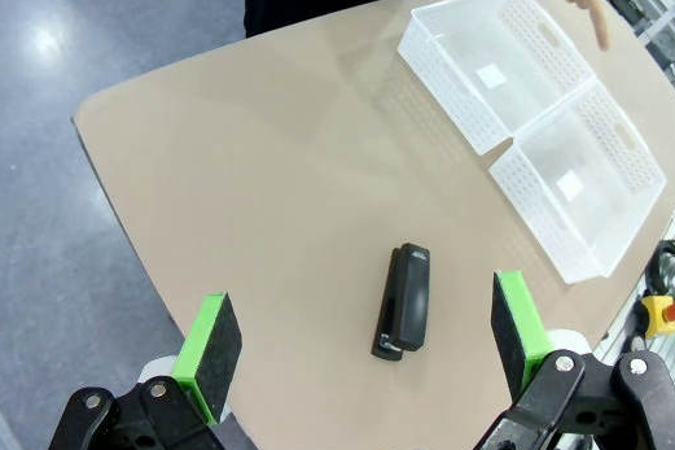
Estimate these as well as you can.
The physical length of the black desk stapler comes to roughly 4.7 inches.
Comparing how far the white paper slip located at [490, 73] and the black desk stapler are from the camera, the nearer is the black desk stapler.
